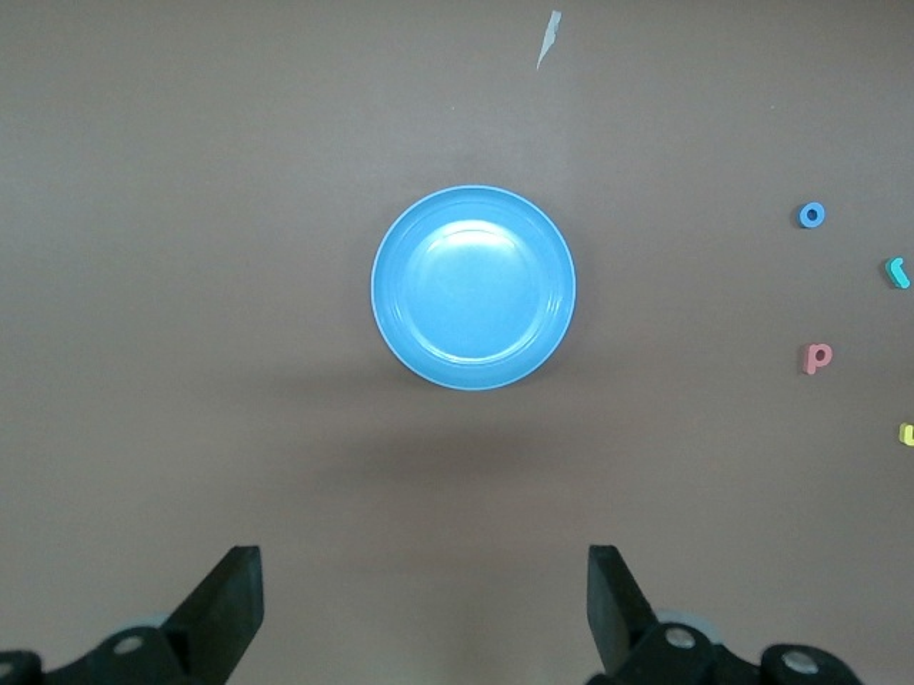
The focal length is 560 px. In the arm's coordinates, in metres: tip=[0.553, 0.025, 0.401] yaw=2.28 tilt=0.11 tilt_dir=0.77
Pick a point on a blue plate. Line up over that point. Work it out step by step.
Blue plate: at (474, 267)
Going straight down, the gripper lands at: (448, 330)
Gap right in the picture ≈ 0.026 m
Gap up in the picture ≈ 0.063 m
Picture right, in the arm's axes = (cos(yaw), sin(yaw)) = (cos(2.28), sin(2.28)) = (-0.651, 0.759)
Picture up, in the arm's axes = (-sin(yaw), cos(yaw)) = (-0.759, -0.651)
Move = gap right × picture right + gap up × picture up = 0.026 × (-0.651, 0.759) + 0.063 × (-0.759, -0.651) = (-0.065, -0.021) m
Target = tip + move = (0.553, 0.025) + (-0.065, -0.021) = (0.488, 0.004) m
Distance to move = √((-0.065)² + (-0.021)²) = 0.068 m
Lined up already (within 0.02 m)? 0.068 ≥ 0.02, so no
